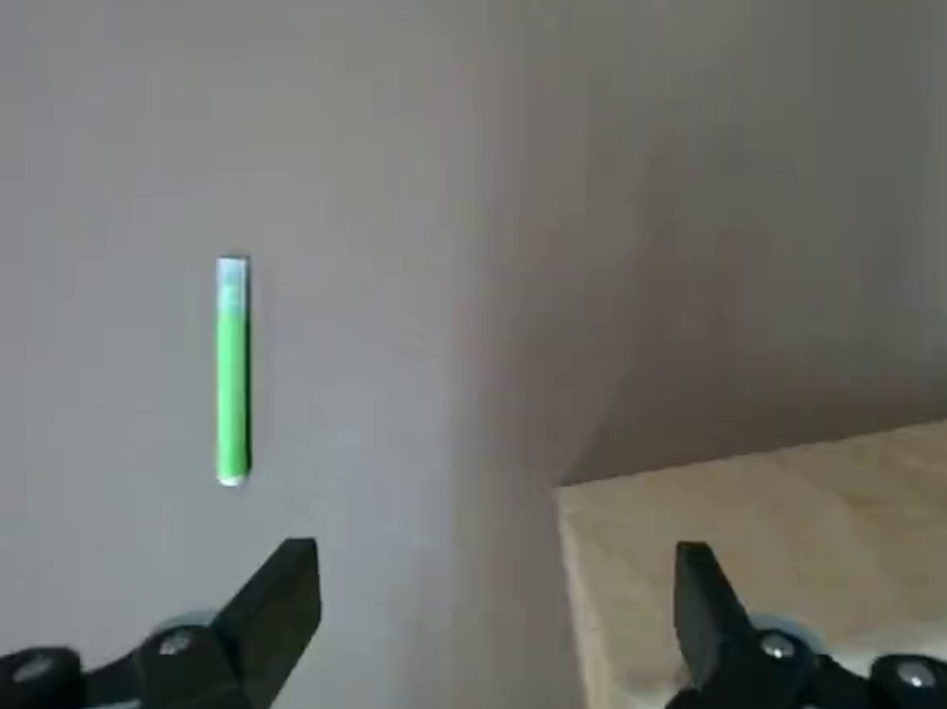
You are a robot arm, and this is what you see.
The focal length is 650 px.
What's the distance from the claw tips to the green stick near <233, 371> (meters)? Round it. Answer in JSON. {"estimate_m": 0.27}
